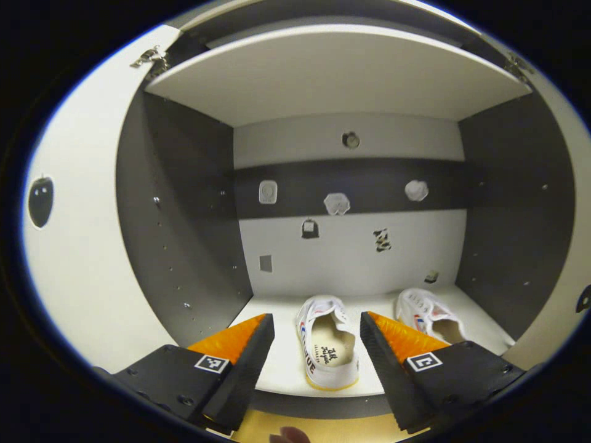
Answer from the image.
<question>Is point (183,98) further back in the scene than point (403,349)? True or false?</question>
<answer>True</answer>
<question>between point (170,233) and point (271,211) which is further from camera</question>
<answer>point (271,211)</answer>
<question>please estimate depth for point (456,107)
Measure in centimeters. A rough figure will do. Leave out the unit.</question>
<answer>20</answer>
